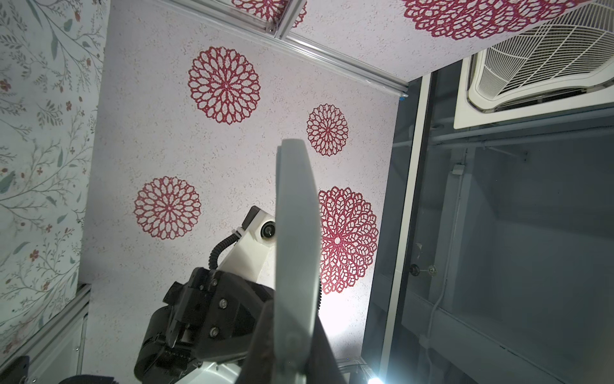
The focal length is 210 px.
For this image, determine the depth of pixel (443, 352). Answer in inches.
79 in
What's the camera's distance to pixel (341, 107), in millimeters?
784 mm
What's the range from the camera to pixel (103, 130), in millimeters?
557 mm
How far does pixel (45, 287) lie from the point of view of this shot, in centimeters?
40 cm
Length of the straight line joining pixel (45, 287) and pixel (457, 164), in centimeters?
273 cm
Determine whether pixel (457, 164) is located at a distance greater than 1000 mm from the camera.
Yep
